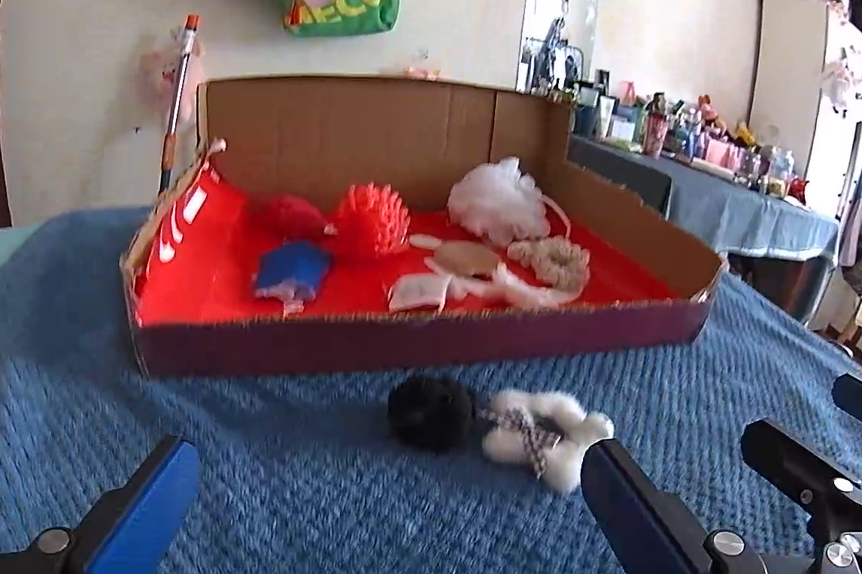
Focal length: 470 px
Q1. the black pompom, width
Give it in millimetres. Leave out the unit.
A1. 36

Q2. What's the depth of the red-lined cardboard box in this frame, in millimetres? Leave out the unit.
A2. 404

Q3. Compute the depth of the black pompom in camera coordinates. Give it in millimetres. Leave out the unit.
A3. 185

